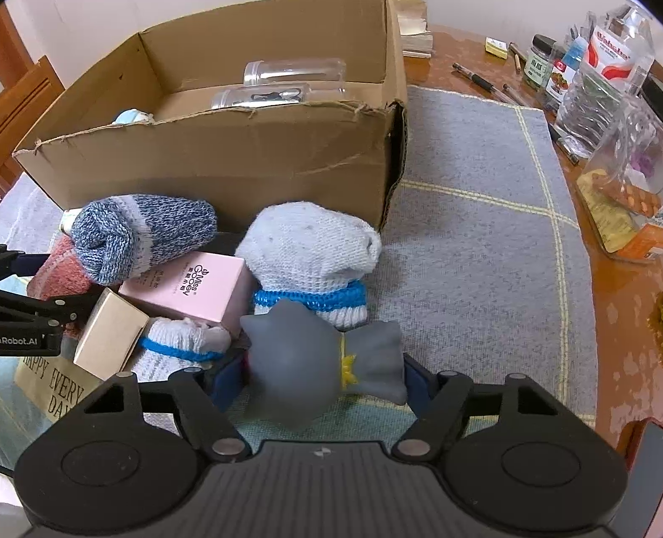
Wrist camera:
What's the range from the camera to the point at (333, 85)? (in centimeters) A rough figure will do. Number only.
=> 25
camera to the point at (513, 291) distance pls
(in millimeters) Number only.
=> 176
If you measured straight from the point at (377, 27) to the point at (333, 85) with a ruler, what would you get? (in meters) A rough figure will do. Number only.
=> 0.08
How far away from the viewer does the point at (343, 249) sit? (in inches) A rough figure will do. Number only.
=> 6
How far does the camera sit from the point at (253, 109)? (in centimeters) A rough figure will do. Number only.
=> 11
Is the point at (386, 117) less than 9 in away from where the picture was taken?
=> yes
